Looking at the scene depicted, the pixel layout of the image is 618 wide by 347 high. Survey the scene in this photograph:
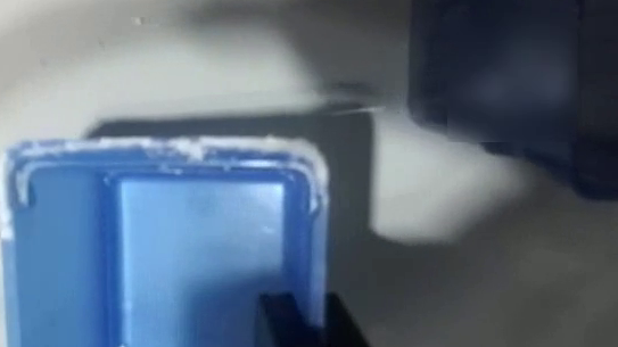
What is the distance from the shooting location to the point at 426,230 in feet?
0.797

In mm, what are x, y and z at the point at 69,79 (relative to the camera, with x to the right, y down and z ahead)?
(-56, -22, 192)

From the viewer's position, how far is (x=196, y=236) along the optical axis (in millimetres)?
195

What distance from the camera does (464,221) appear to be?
0.249m

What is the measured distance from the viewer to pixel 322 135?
8.83 inches

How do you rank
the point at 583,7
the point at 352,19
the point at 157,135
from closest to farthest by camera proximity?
the point at 583,7 → the point at 157,135 → the point at 352,19

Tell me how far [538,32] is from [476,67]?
23 millimetres

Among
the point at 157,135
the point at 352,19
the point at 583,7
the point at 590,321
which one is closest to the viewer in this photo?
the point at 583,7

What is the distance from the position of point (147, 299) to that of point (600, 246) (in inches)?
5.77

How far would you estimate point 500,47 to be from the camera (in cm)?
19.4

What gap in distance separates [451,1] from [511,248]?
8.1 cm

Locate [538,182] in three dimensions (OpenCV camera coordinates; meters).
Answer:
(0.065, 0.003, 0.260)

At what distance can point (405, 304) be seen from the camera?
0.797ft

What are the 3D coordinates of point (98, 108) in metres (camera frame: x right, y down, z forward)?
(-0.050, -0.016, 0.195)

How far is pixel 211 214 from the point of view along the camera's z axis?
7.64 inches

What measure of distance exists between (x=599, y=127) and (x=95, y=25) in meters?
0.110

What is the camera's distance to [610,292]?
27.7 centimetres

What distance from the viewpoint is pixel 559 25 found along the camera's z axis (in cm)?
17.7

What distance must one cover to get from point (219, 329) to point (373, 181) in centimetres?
6.2

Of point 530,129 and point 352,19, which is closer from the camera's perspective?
point 530,129

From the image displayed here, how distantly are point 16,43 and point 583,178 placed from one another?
0.405 ft

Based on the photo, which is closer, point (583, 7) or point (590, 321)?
point (583, 7)

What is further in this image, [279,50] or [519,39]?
[279,50]
